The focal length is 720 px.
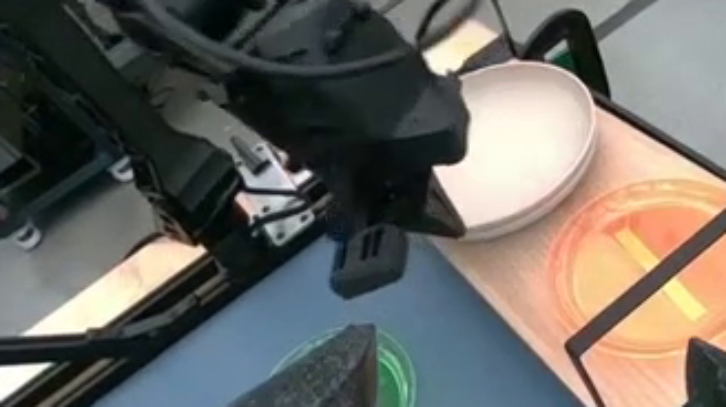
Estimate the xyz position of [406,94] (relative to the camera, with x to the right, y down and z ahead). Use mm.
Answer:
(26, -63, 417)

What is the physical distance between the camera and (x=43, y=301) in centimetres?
242.9

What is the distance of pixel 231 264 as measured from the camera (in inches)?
29.36

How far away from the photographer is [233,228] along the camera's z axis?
729 mm

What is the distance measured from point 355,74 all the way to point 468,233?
0.762 ft

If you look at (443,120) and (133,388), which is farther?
(133,388)

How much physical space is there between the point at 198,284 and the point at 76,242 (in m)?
1.975

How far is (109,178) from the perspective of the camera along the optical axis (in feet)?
9.168

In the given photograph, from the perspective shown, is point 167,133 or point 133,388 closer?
point 167,133

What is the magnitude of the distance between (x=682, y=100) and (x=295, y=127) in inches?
62.64

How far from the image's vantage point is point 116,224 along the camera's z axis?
2.550 metres

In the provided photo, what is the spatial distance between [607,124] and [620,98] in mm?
1356

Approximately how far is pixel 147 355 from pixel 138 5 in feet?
1.466

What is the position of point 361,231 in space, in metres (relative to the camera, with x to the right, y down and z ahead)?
(0.001, 0.018, 0.468)

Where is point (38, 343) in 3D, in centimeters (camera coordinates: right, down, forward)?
(-30.3, 13.4, 71.3)

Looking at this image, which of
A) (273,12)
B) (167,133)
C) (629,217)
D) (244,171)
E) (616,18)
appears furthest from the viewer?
(616,18)

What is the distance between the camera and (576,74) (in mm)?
796

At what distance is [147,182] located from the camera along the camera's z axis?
0.661 metres

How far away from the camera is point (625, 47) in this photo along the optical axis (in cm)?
198.8

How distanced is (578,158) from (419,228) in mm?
158

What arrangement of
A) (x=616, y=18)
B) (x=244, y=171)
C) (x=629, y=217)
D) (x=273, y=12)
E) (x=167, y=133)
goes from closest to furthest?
1. (x=273, y=12)
2. (x=629, y=217)
3. (x=167, y=133)
4. (x=244, y=171)
5. (x=616, y=18)

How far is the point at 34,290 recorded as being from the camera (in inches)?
98.56

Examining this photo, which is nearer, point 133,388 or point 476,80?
point 476,80
